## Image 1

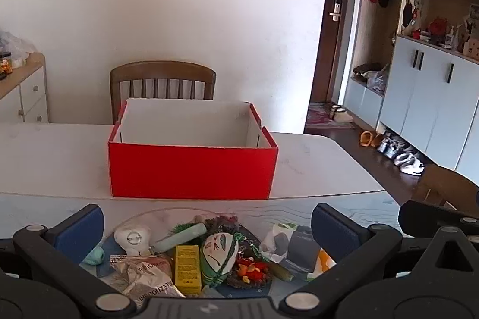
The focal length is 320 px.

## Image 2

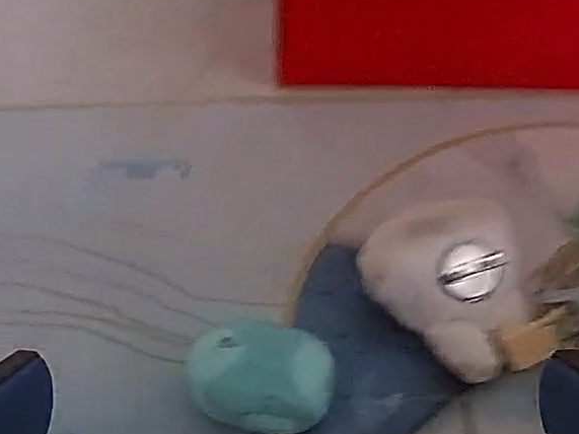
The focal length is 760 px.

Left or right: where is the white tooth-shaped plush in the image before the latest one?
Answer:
Left
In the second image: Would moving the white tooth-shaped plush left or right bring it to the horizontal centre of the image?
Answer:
Left
